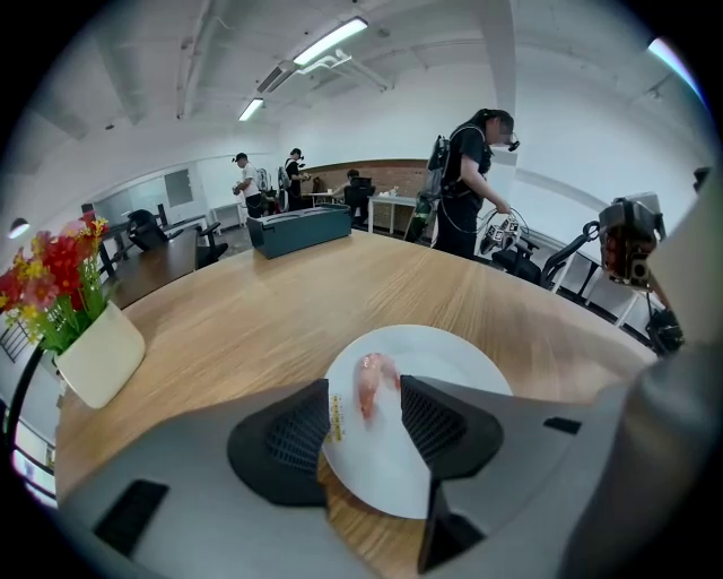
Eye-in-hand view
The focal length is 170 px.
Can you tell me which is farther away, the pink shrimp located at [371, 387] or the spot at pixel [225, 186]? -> The spot at pixel [225, 186], I'd say.
